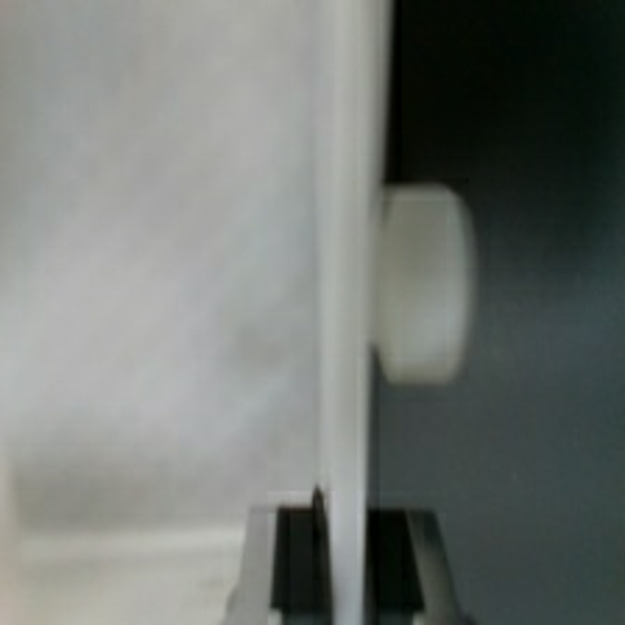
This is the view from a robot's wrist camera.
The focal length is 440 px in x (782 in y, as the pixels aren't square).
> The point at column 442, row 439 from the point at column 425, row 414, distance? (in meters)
They're about 0.010 m apart.
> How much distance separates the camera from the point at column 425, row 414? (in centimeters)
Depth: 17.3 cm.
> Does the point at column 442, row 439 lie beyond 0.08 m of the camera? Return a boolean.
True
